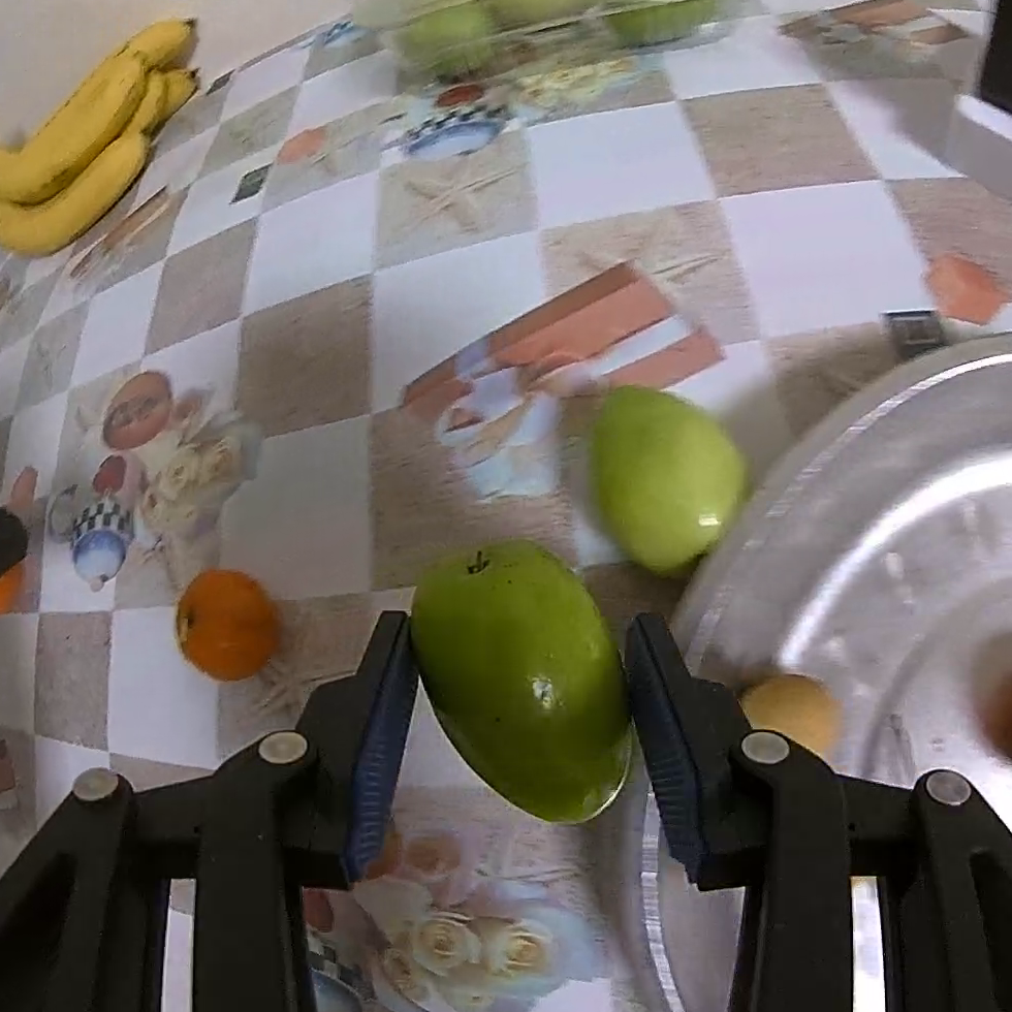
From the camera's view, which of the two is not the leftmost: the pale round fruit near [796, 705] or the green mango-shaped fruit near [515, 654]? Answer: the pale round fruit
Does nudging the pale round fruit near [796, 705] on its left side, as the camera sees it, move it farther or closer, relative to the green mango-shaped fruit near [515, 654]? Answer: farther
